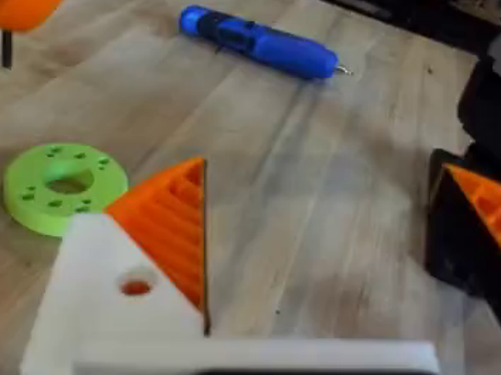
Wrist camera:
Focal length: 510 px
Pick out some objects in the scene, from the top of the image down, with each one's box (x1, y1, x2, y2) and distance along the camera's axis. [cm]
blue electric screwdriver: [180, 6, 351, 79], 64.1 cm
green plastic disc: [3, 143, 127, 238], 37.5 cm

